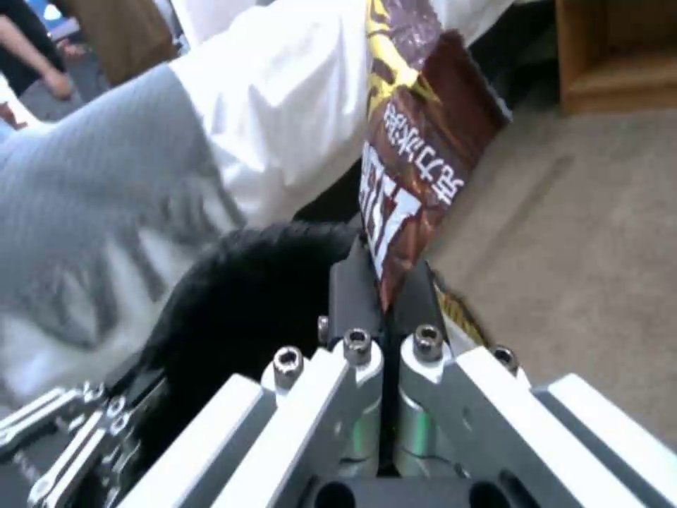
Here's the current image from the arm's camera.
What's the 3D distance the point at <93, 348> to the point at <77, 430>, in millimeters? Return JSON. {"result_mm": 314}
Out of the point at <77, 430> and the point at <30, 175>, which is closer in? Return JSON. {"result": "point at <77, 430>"}
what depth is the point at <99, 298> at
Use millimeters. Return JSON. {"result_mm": 454}
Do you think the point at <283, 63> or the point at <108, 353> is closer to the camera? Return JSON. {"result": "point at <108, 353>"}
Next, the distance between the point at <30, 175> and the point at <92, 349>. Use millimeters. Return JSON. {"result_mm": 182}
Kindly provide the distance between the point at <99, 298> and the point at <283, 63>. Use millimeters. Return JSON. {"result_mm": 383}
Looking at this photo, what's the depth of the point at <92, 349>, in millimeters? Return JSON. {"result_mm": 454}
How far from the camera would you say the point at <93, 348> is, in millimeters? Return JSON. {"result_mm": 455}
